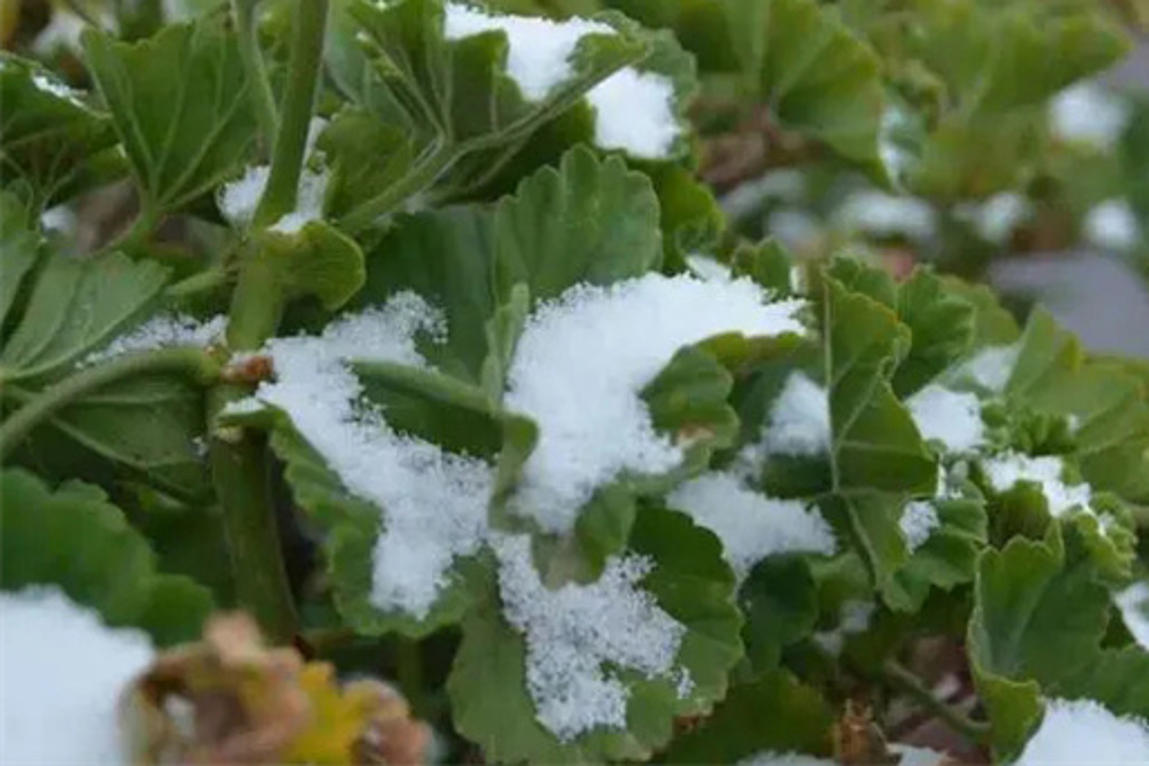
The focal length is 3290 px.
- please estimate depth for the green leaf at (870, 431)
I need it in m.
- Around 0.551 m.
- Tell me the distance between the camera and the clump of snow at (381, 453). I need it in m.
- Its depth is about 0.522 m.
- What is the distance between the green leaf at (870, 431) and the thick plant stem at (251, 527), measured point to point? I need it in m.
- 0.104 m or so.
